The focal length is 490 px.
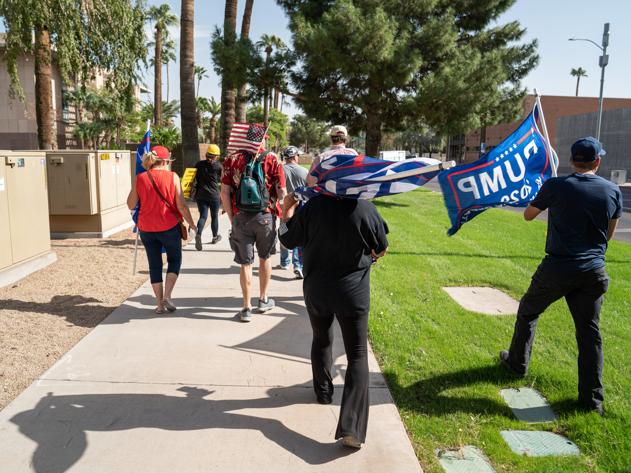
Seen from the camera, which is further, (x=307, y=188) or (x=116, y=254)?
(x=116, y=254)

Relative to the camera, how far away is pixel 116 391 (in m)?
3.69

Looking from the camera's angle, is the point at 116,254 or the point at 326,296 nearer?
the point at 326,296

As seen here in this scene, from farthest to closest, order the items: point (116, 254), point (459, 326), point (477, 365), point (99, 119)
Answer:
point (99, 119)
point (116, 254)
point (459, 326)
point (477, 365)

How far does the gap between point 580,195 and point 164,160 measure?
3980 millimetres

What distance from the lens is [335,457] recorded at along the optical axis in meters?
2.98

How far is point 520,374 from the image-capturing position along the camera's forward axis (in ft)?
13.2

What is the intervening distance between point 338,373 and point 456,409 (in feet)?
3.33

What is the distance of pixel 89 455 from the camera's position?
292cm

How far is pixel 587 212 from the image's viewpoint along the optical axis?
11.2ft

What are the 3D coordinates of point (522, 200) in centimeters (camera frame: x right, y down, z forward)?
(155, -27, 367)

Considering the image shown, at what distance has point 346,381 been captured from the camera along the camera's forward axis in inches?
124

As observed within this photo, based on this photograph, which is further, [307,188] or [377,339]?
[377,339]

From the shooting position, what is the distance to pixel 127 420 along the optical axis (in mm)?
3306

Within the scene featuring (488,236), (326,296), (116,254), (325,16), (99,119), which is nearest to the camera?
(326,296)

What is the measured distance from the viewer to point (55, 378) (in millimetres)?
3861

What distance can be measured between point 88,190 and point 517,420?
843cm

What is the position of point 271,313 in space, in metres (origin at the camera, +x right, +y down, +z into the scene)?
(-0.51, 0.89, 5.58)

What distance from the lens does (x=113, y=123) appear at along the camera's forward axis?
41.5 metres

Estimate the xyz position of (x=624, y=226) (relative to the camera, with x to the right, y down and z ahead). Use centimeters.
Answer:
(881, -30, 1404)

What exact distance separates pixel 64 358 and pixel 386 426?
2853 millimetres

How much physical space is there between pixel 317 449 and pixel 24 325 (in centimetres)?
366

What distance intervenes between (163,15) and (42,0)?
151 ft
